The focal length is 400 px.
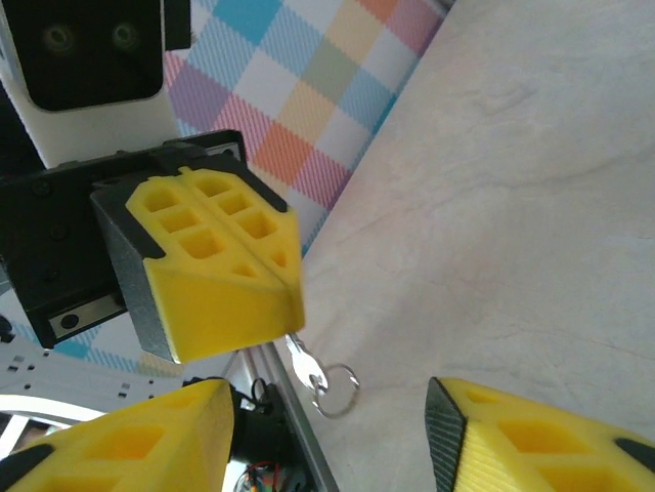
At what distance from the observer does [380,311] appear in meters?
0.487

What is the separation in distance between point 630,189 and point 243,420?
459 millimetres

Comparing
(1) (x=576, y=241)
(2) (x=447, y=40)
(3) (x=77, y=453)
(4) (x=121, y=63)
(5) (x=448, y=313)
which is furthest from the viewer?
(2) (x=447, y=40)

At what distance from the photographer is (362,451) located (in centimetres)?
40.4

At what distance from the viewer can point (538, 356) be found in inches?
11.82

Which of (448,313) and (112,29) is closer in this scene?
(112,29)

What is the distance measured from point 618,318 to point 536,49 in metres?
0.346

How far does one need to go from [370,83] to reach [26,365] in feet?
2.271

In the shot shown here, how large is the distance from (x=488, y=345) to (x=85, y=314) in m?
0.303

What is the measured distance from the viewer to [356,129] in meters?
0.786

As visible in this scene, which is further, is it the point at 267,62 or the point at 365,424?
the point at 267,62

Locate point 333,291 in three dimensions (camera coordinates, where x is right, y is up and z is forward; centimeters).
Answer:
(1.6, -6.6, 60.5)

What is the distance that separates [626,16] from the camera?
378 mm

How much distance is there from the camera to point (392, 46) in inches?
30.20

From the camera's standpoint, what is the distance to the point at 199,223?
118 mm

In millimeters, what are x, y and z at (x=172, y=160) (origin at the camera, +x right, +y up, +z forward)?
(-53, 31, 141)

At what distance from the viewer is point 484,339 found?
1.136 feet

